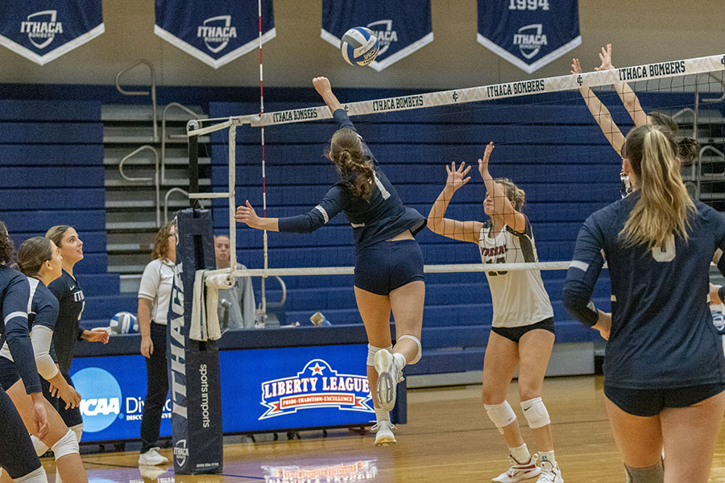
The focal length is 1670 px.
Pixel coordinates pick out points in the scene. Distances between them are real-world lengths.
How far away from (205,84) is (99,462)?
10.1 metres

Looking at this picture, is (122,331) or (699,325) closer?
(699,325)

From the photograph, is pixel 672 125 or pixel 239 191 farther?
pixel 239 191

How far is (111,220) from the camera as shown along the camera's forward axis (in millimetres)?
21797

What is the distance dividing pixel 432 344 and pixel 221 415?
902cm

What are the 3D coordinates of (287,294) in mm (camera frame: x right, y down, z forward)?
(-959, 672, 21281)

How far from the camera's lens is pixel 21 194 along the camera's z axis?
2052 centimetres

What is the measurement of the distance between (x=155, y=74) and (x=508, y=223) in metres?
12.2

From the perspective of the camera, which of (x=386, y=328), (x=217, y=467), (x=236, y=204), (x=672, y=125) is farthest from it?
(x=236, y=204)

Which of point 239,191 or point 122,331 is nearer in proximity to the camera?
point 122,331

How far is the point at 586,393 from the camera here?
19.6 m

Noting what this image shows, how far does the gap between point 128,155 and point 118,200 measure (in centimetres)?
78

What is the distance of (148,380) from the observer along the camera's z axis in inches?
515

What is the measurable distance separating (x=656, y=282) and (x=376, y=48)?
634 cm

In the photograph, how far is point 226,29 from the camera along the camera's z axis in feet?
63.7

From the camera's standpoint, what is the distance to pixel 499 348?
10430 mm

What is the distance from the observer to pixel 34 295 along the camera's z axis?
8.77 metres

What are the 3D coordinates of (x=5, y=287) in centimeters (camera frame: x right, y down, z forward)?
(-160, 21, 747)

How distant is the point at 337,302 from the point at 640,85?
4792 millimetres

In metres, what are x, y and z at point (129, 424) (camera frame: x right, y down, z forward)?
(-1.93, 1.51, 13.82)

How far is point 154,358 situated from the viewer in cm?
1308

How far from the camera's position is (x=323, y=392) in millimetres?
14539

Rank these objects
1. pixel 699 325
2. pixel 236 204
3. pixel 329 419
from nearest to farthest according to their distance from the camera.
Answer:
pixel 699 325, pixel 329 419, pixel 236 204
